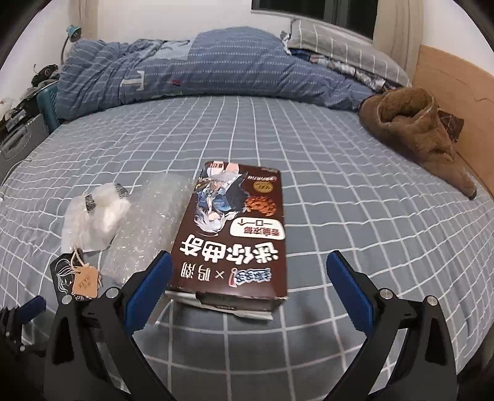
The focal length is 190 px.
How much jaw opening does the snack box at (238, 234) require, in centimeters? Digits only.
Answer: 8.8
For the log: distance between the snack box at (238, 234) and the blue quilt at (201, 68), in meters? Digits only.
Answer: 0.664
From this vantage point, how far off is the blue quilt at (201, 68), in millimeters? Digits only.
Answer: 546
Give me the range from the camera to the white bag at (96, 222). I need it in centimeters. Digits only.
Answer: 16.7
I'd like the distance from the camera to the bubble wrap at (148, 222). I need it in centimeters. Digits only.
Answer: 16.8
